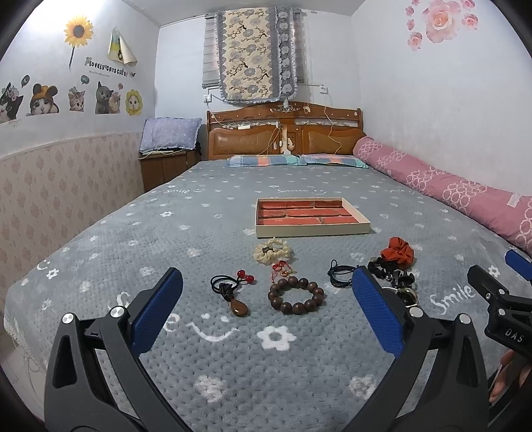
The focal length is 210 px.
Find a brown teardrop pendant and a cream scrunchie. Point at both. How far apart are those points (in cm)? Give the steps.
Brown teardrop pendant: pixel (239, 308), depth ≈ 30.0 cm
Cream scrunchie: pixel (281, 249), depth ≈ 46.7 cm
Difference in the image plane ≈ 10.3 cm
Depth difference = 46.7 − 30.0 = 16.7 cm
Distance = √(difference in the image plane² + depth difference²) = √(10.3² + 16.7²) = 19.6 cm
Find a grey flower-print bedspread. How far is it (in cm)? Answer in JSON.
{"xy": [265, 371], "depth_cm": 19.5}
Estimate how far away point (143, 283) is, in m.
0.339
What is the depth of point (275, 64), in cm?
186.7
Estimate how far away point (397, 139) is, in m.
1.479
